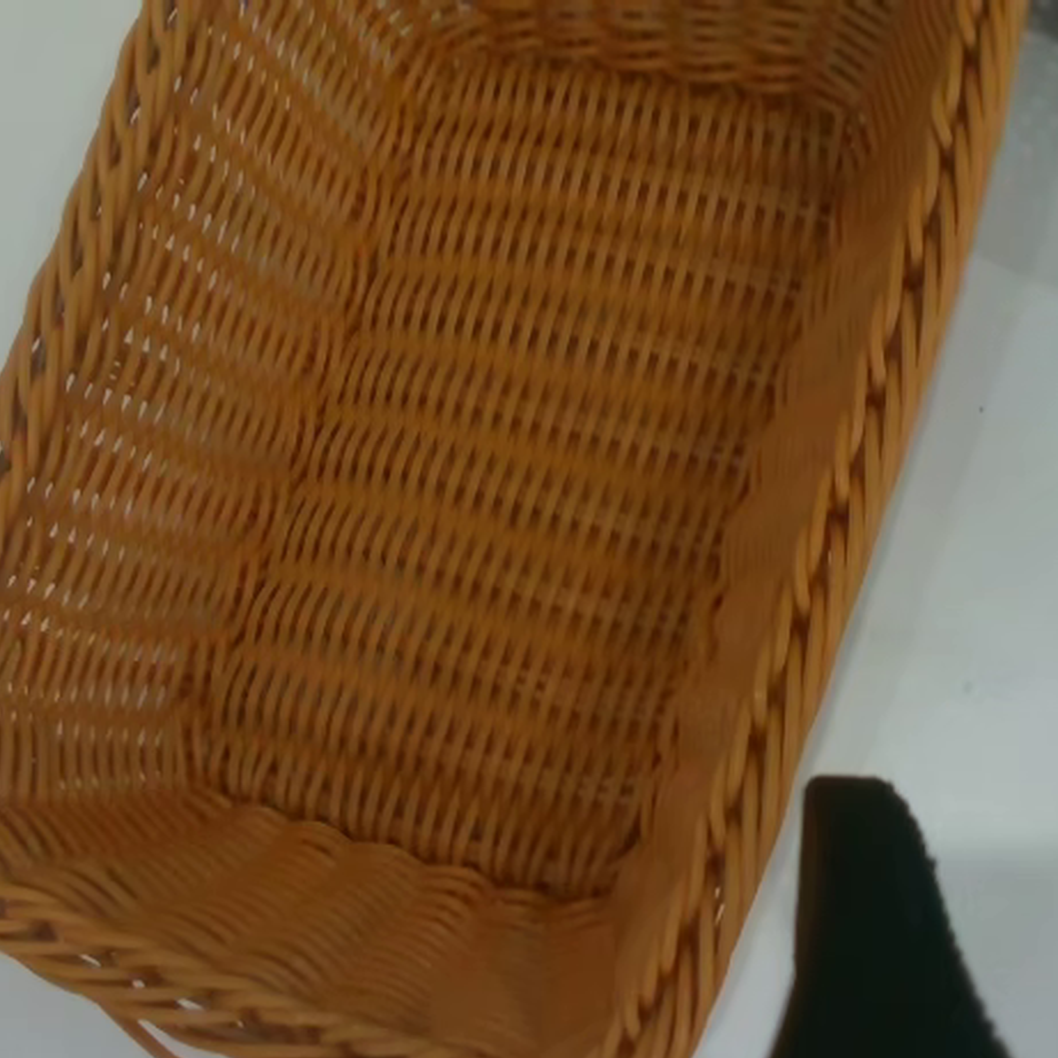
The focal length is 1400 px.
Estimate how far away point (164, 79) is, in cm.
33.7
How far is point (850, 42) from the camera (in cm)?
36.4
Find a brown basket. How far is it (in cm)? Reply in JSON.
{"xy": [356, 664], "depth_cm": 37.6}
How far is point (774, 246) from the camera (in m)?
0.377
